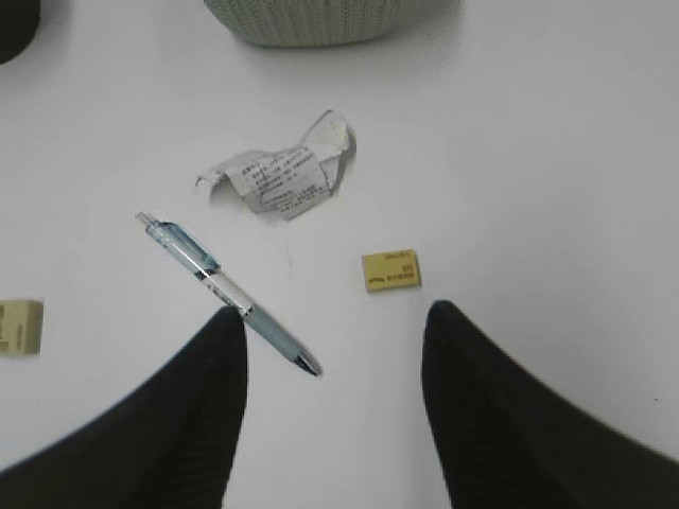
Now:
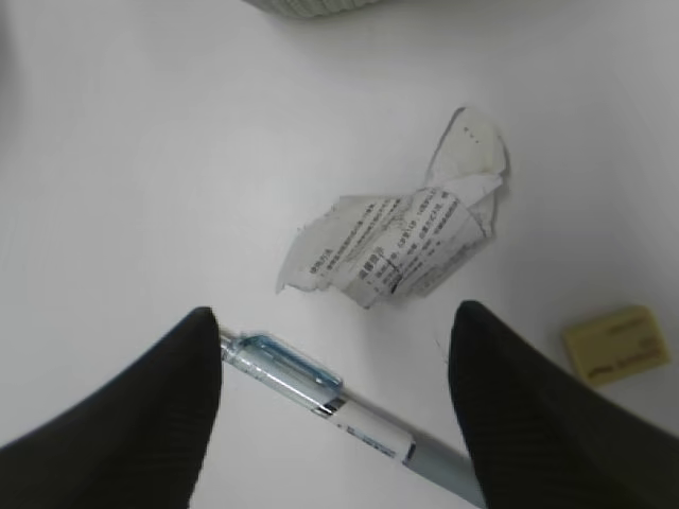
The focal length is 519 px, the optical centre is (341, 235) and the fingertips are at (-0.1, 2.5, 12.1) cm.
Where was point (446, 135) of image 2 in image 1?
[318, 122]
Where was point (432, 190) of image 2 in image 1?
[300, 146]
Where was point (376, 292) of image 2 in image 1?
[250, 188]
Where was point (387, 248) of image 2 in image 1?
[262, 163]
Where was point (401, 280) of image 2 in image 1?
[267, 188]
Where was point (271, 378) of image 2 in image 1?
[173, 246]
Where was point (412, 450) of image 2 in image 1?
[249, 311]
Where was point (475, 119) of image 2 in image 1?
[337, 118]
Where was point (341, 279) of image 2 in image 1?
[230, 171]
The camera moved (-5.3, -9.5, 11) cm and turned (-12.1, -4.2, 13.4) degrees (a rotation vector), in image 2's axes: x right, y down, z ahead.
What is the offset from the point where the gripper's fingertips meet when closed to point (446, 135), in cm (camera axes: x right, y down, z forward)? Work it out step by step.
In image 1: (318, 122)
Lens distortion: small
With the camera's turn undone = (318, 122) rotated by (12.1, 4.2, -13.4) degrees = (315, 6)
Parallax in x = 315 - 446 = -131 px
Pixels from centre = 315 - 341 = -26 px
Depth = (focal length × move right - pixels from centre × move ahead) / parallax = (519 × (-5.3) - (-26) × 11) / (-131) = (-2750.7 - (-286)) / (-131) = -2464.7 / (-131) = 18.8 cm
Right of the camera = (x - centre x) × depth / focal length = (446 - 341) × 18.8 / 519 = 3.8 cm
Down from the camera = (y - centre y) × depth / focal length = (135 - 235) × 18.8 / 519 = -3.6 cm
From the fingertips = (right, down, depth) - fingertips = (3.8, -3.6, 18.8) - (-0.1, 2.5, 12.1) = (3.9, -6.1, 6.7) cm
Between the fingers? no
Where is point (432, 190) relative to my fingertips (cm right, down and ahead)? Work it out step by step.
In image 1: (300, 146)
Lens distortion: small
With the camera's turn undone = (300, 146) rotated by (12.1, 4.2, -13.4) degrees = (303, 37)
Parallax in y = 37 - 190 = -153 px
Pixels from centre = 37 - 235 = -198 px
Depth = (focal length × move down - pixels from centre × move ahead) / parallax = (519 × (-9.5) - (-198) × 11) / (-153) = (-4930.5 - (-2178)) / (-153) = -2752.5 / (-153) = 18.0 cm
Right of the camera = (x - centre x) × depth / focal length = (432 - 341) × 18.0 / 519 = 3.2 cm
Down from the camera = (y - centre y) × depth / focal length = (190 - 235) × 18.0 / 519 = -1.6 cm
From the fingertips = (right, down, depth) - fingertips = (3.2, -1.6, 18.0) - (-0.1, 2.5, 12.1) = (3.3, -4.1, 5.9) cm
Between the fingers? no
